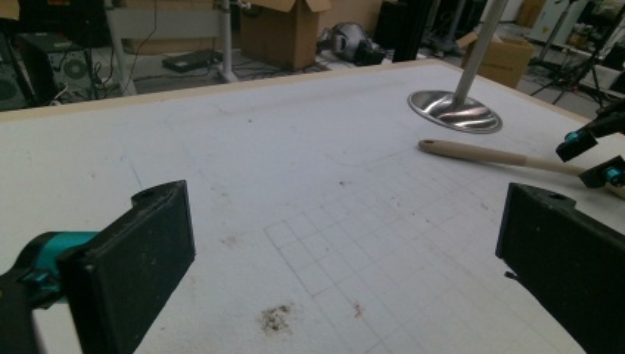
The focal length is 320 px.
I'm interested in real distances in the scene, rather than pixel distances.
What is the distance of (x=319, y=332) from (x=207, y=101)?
347mm

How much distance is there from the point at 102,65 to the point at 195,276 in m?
2.308

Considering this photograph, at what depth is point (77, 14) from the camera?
2.081m

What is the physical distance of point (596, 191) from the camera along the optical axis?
376 millimetres

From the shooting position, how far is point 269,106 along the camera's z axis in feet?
1.461

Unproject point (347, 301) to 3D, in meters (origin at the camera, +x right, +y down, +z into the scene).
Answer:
(0.024, 0.086, 0.220)

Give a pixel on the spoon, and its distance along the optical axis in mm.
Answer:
[487,154], 383 mm

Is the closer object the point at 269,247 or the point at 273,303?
the point at 273,303

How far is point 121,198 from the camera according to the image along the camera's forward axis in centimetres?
27.2

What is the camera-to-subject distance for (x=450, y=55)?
3.262 meters

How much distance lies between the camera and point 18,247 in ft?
0.733

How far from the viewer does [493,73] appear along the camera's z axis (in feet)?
8.175

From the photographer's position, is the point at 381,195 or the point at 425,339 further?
the point at 381,195

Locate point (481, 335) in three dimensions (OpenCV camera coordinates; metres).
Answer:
(0.113, 0.106, 0.212)

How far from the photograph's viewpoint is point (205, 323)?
0.645 ft

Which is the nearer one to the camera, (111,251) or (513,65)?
(111,251)

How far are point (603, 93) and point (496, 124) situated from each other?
334.0 cm

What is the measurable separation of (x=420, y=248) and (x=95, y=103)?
0.413 meters
